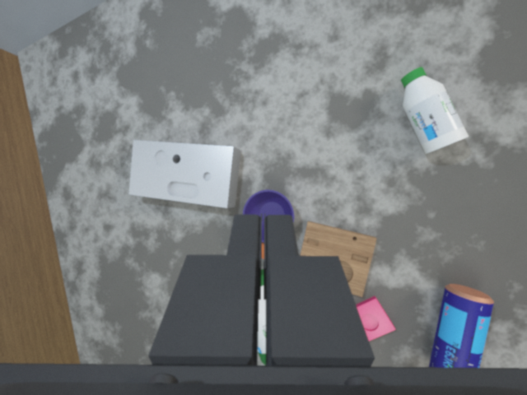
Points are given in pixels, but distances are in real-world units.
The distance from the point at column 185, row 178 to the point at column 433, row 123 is 39.7 centimeters.
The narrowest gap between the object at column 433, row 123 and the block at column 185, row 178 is 27.1 centimeters.
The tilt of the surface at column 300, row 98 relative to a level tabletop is 0°.
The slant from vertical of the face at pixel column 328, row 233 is 90°.
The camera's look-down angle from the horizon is 75°.
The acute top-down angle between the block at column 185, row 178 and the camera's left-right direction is 6°.
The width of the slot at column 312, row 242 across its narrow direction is 1.0 centimeters.
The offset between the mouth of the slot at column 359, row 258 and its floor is 0.6 centimeters.
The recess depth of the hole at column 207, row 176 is 0.6 centimeters.
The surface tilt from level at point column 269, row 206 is 1°.
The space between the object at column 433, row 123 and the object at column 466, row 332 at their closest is 19.5 centimeters.
